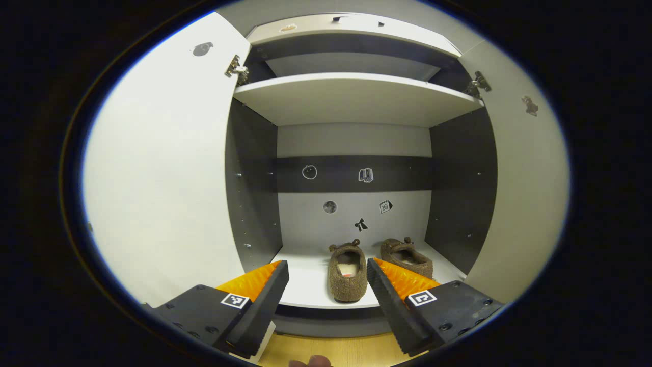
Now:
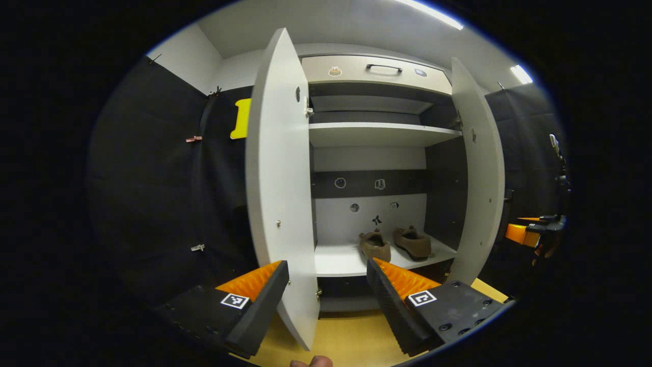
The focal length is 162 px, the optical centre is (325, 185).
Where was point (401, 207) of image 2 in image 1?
[395, 208]
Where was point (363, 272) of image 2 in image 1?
[321, 307]
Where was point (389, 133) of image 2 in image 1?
[372, 96]
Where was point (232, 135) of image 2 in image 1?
hidden
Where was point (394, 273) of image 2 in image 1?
on the gripper
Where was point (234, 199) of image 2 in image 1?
hidden
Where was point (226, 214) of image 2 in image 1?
hidden
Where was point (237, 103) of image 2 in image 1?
hidden
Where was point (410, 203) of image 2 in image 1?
[408, 204]
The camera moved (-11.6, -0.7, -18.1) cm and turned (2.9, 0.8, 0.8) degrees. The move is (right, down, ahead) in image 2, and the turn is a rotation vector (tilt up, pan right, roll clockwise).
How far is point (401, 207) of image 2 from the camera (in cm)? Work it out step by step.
In image 1: (395, 208)
Lens distortion: small
Corrected for the turn = (395, 208) rotated by (-2.9, -0.8, -0.8) degrees = (393, 215)
Parallax in x = 393 - 401 = -8 px, too small to triangulate
Depth ≈ 65.3 cm
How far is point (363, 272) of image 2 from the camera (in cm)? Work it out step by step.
In image 1: (321, 307)
Lens distortion: too large to triangulate
Depth ≈ 39.2 cm
